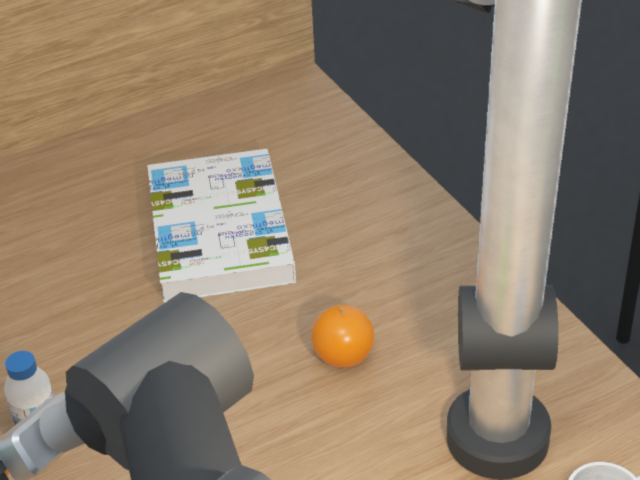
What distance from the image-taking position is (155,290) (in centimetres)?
149.7

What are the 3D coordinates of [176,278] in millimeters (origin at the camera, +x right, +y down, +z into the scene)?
(-171, 46, 1464)

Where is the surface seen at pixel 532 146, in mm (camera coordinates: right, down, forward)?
(169, -74, 978)

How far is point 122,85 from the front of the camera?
1746 millimetres

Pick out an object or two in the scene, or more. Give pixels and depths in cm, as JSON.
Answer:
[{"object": "book", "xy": [219, 225], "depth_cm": 153.5}]

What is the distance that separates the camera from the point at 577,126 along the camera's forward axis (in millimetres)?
3086

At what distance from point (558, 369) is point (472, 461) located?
0.597 feet

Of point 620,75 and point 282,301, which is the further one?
point 620,75

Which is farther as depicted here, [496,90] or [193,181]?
[193,181]

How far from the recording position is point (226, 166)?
5.336 ft

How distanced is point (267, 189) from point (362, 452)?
0.426 meters

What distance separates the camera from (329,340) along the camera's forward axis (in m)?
1.347

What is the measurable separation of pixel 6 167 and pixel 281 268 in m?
0.465

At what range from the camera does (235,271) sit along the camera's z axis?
1.469m

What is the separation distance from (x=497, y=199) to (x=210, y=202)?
61.1 cm

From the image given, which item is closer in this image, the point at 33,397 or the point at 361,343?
the point at 33,397

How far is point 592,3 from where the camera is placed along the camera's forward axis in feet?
11.593

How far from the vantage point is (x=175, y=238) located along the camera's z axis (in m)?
1.520
